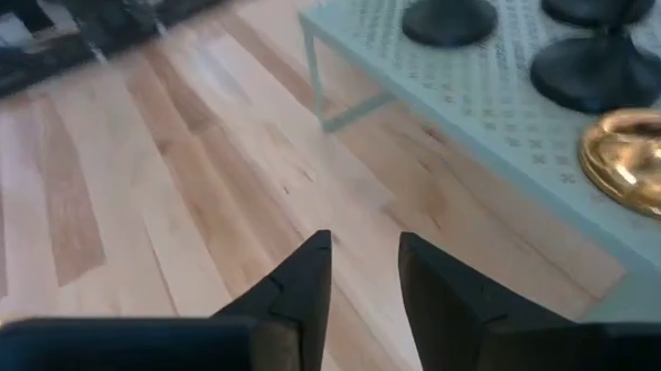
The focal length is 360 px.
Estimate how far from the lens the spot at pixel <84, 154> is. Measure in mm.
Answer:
Close to 447 mm.
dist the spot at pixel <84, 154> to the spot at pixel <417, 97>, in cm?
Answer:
Estimated: 42.1 cm.
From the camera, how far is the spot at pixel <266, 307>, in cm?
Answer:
It's about 6.2 cm away.
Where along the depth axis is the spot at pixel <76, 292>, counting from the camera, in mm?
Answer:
I'd estimate 330 mm.
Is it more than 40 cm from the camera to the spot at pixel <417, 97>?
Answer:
No.
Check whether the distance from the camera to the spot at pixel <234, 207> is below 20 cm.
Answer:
No.
